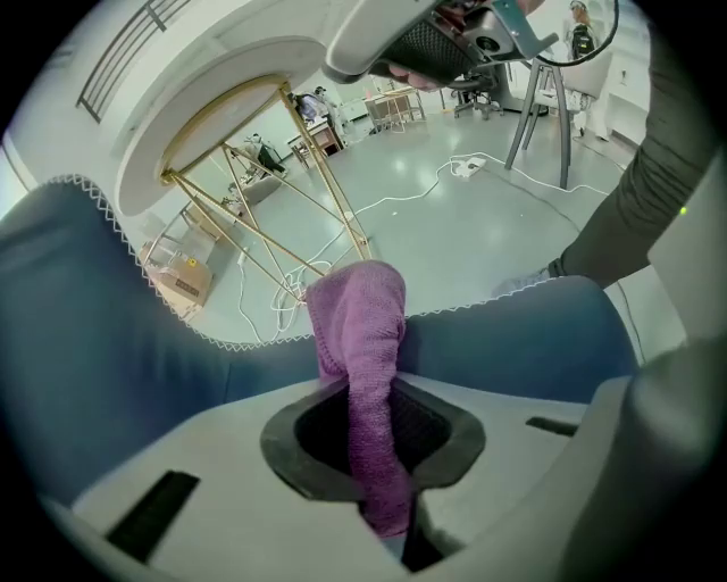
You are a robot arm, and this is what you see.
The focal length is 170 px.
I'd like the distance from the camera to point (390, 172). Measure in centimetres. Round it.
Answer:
107
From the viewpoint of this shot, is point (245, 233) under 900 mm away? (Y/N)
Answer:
N
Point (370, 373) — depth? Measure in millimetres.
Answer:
76
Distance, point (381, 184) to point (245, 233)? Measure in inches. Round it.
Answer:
63
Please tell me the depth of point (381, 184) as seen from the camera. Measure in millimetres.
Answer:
1019
